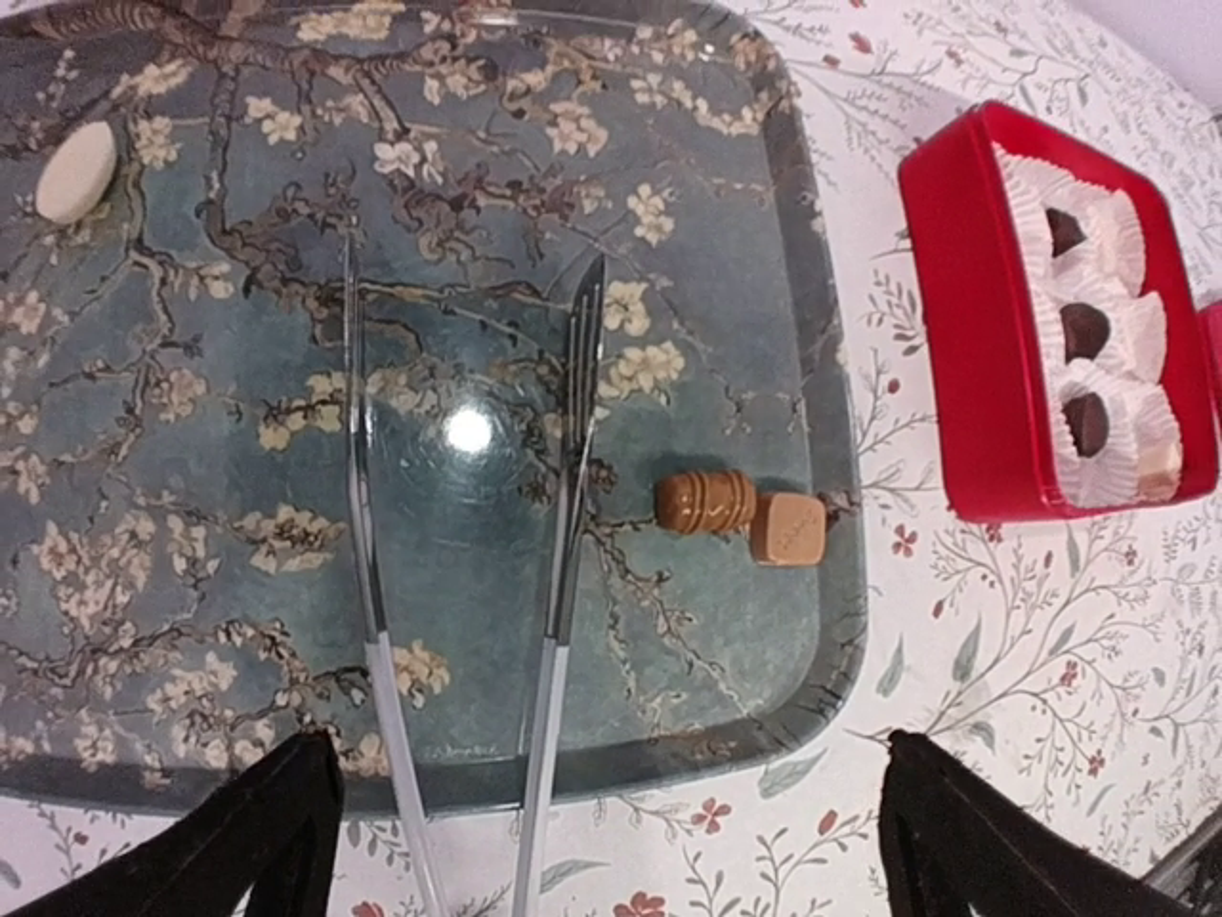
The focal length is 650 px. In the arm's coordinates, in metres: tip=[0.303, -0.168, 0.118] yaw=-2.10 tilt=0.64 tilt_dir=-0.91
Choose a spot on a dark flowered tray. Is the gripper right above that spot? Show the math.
Dark flowered tray: pixel (503, 144)
Going straight down, the gripper lands at: (515, 662)
Gap right in the picture ≈ -0.010 m
Gap up in the picture ≈ 0.178 m
Picture right, in the arm's axes = (cos(yaw), sin(yaw)) = (cos(-2.10), sin(-2.10)) = (-0.505, -0.863)
Picture up, in the arm's axes = (-sin(yaw), cos(yaw)) = (0.863, -0.505)
Move = gap right × picture right + gap up × picture up = -0.010 × (-0.505, -0.863) + 0.178 × (0.863, -0.505) = (0.159, -0.081) m
New position = tip + move = (0.303, -0.168) + (0.159, -0.081) = (0.462, -0.249) m
Length of the move = √(0.159² + (-0.081)²) = 0.178 m
Lined up (within 0.02 m)? 0.178 ≥ 0.02, so no
